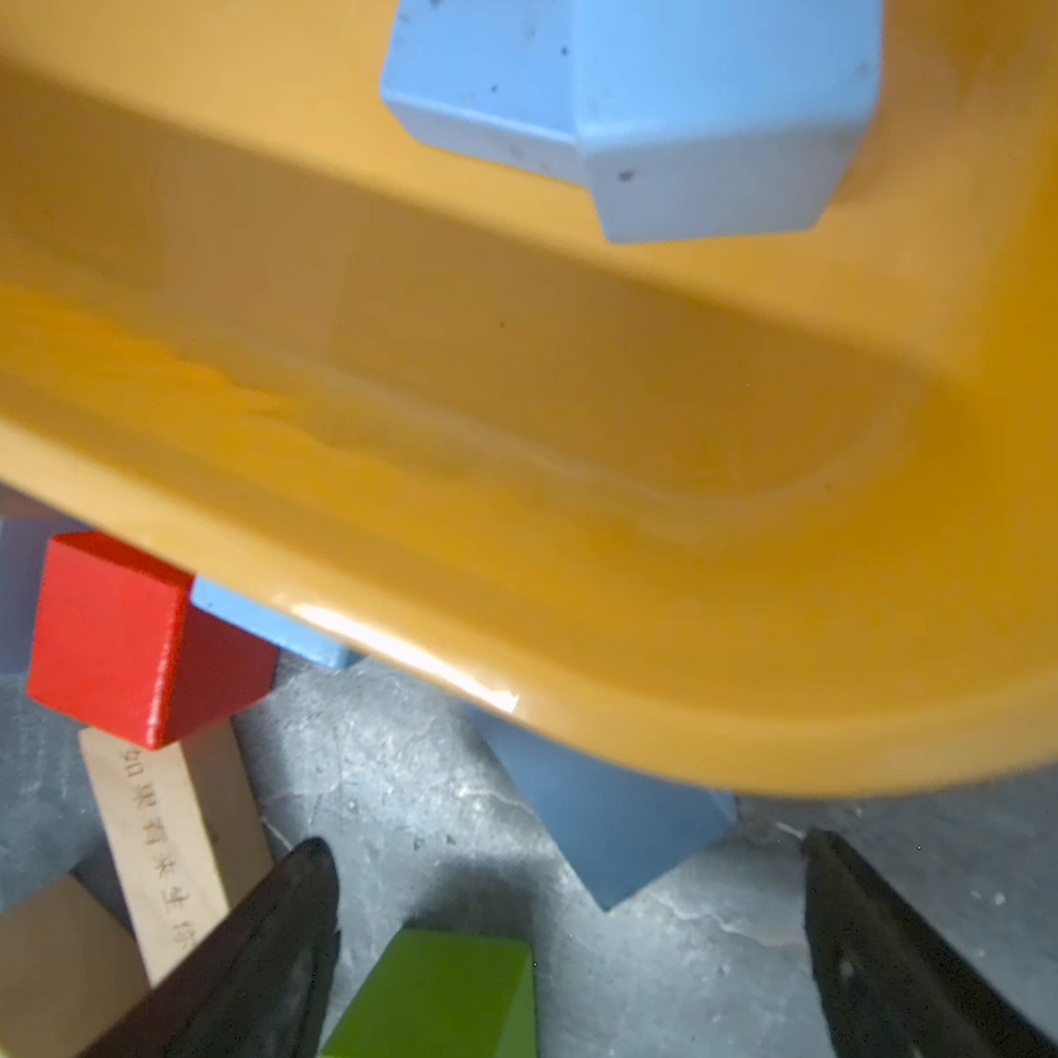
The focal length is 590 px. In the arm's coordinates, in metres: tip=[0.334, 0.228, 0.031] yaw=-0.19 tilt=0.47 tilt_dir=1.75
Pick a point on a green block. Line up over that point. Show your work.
Green block: pixel (442, 1001)
Spot straight below the gripper: (579, 836)
Error right in the image ≈ -0.026 m
Error up in the image ≈ -0.031 m
Image right, in the arm's axes = (cos(yaw), sin(yaw)) = (cos(-0.19), sin(-0.19)) = (0.982, -0.189)
Image up, in the arm's axes = (-sin(yaw), cos(yaw)) = (0.189, 0.982)
Move = error right × image right + error up × image up = -0.026 × (0.982, -0.189) + (-0.031) × (0.189, 0.982) = (-0.031, -0.026) m
Target = tip + move = (0.334, 0.228) + (-0.031, -0.026) = (0.303, 0.202) m
Distance to move = √((-0.031)² + (-0.026)²) = 0.040 m
Already lined up (within 0.02 m)? 0.040 ≥ 0.02, so no
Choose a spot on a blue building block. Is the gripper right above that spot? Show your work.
Blue building block: pixel (624, 821)
Spot straight below the gripper: (579, 836)
Error right in the image ≈ 0.007 m
Error up in the image ≈ 0.003 m
Image right, in the arm's axes = (cos(yaw), sin(yaw)) = (cos(-0.19), sin(-0.19)) = (0.982, -0.189)
Image up, in the arm's axes = (-sin(yaw), cos(yaw)) = (0.189, 0.982)
Move = error right × image right + error up × image up = 0.007 × (0.982, -0.189) + 0.003 × (0.189, 0.982) = (0.007, 0.002) m
Target = tip + move = (0.334, 0.228) + (0.007, 0.002) = (0.341, 0.230) m
Distance to move = √(0.007² + 0.002²) = 0.007 m
Lined up (within 0.02 m)? 0.007 < 0.02, so yes
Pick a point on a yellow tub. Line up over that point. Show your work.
Yellow tub: pixel (148, 266)
Spot straight below the gripper: (579, 836)
Error right in the image ≈ -0.094 m
Error up in the image ≈ 0.101 m
Image right, in the arm's axes = (cos(yaw), sin(yaw)) = (cos(-0.19), sin(-0.19)) = (0.982, -0.189)
Image up, in the arm's axes = (-sin(yaw), cos(yaw)) = (0.189, 0.982)
Move = error right × image right + error up × image up = -0.094 × (0.982, -0.189) + 0.101 × (0.189, 0.982) = (-0.073, 0.117) m
Target = tip + move = (0.334, 0.228) + (-0.073, 0.117) = (0.261, 0.345) m
Distance to move = √((-0.073)² + 0.117²) = 0.138 m
Already lined up (within 0.02 m)? 0.138 ≥ 0.02, so no
